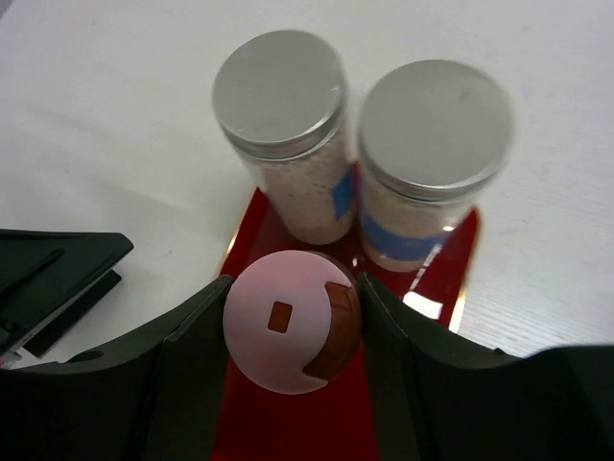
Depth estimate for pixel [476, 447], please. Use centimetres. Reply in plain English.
The distance from the camera to pixel [476, 447] is 4.9 centimetres.
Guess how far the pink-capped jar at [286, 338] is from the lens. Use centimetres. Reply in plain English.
The depth of the pink-capped jar at [286, 338] is 12.4 centimetres.
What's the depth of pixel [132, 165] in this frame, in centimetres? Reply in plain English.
Pixel [132, 165] appears at a camera distance of 34.2 centimetres.
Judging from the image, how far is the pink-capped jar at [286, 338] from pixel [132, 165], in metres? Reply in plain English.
Going straight from the pink-capped jar at [286, 338] to pixel [132, 165] covers 0.283 metres.
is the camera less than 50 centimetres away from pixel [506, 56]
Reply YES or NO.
YES
